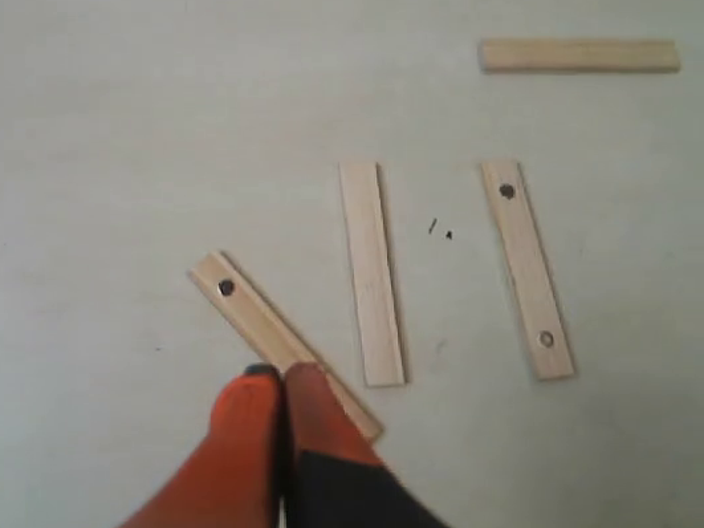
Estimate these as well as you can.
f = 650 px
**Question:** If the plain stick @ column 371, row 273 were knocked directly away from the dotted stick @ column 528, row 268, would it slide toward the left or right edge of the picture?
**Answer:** Left.

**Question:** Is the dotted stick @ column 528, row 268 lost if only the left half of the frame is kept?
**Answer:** Yes.

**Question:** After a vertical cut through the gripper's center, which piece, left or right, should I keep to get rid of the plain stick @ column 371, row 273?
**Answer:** Left.

